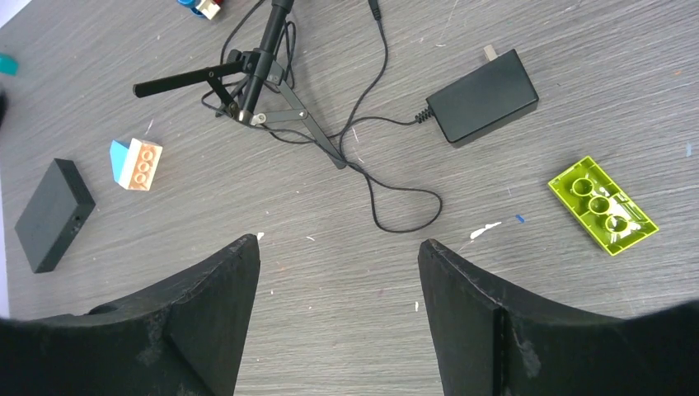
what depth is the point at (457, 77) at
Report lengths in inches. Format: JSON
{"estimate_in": 12.1}

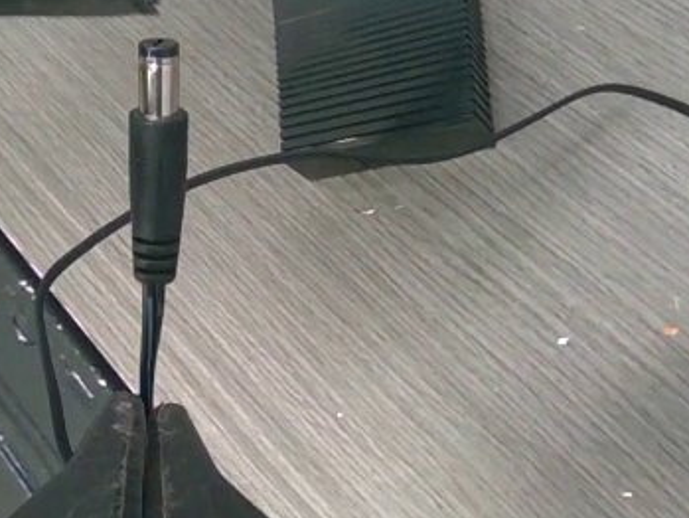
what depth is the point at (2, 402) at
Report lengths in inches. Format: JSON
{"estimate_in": 14.0}

